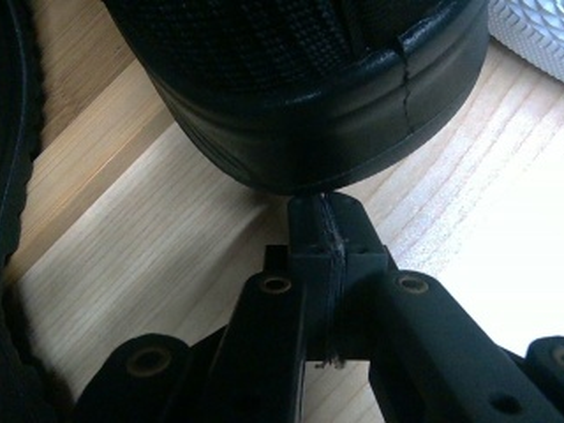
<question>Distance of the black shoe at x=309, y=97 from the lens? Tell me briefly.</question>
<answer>The camera is separated from the black shoe at x=309, y=97 by 7.3 cm.</answer>
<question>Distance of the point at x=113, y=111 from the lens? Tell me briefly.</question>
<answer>The camera is separated from the point at x=113, y=111 by 12.2 cm.</answer>
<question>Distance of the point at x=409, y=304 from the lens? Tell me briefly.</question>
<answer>The camera is separated from the point at x=409, y=304 by 6.7 cm.</answer>
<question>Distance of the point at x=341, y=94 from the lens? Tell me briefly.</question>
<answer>The camera is separated from the point at x=341, y=94 by 7.3 cm.</answer>
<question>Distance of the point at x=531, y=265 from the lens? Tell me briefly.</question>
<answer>The camera is separated from the point at x=531, y=265 by 10.7 cm.</answer>
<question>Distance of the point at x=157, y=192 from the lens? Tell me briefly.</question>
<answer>The camera is separated from the point at x=157, y=192 by 12.6 cm.</answer>
